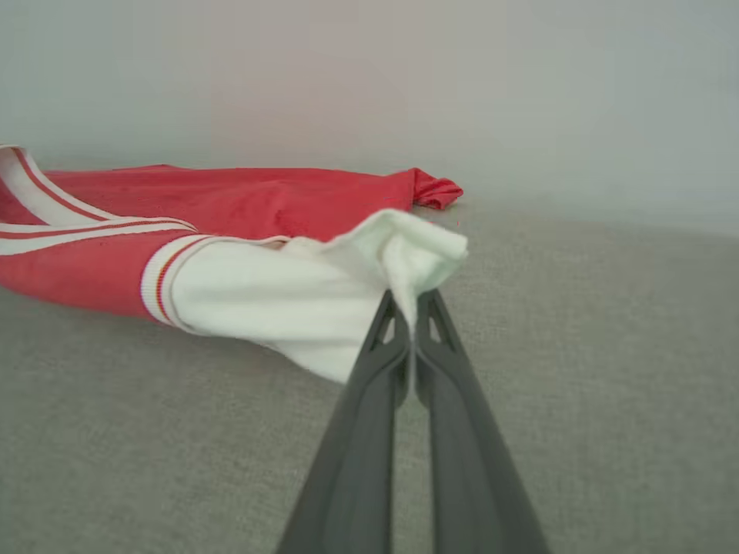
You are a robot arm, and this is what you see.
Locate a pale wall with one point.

column 608, row 92

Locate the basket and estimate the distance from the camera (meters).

I'd need a view that shows the basket, and this one doesn't.

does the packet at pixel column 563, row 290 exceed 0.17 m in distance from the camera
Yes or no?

I can't answer that: there isn't a packet in the photo.

